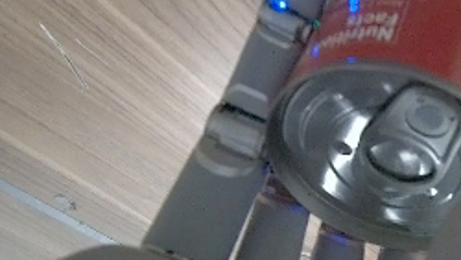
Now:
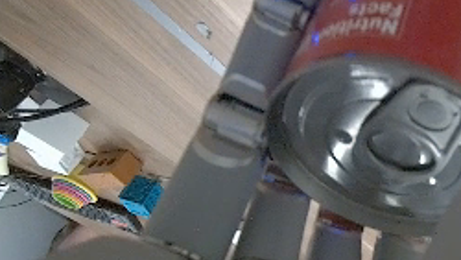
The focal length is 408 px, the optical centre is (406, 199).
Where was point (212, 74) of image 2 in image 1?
[87, 238]
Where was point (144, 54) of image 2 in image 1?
[8, 223]
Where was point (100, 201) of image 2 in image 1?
out of view
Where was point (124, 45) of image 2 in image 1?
out of view
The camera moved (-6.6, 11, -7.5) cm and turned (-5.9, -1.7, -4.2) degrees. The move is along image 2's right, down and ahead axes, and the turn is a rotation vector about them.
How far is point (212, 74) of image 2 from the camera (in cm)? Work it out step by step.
In image 1: (87, 238)
Lens distortion: small, but non-square pixels can throw off triangulation
Depth: about 48.2 cm
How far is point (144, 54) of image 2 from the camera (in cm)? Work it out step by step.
In image 1: (8, 223)
Lens distortion: small, but non-square pixels can throw off triangulation
Depth: about 48.1 cm
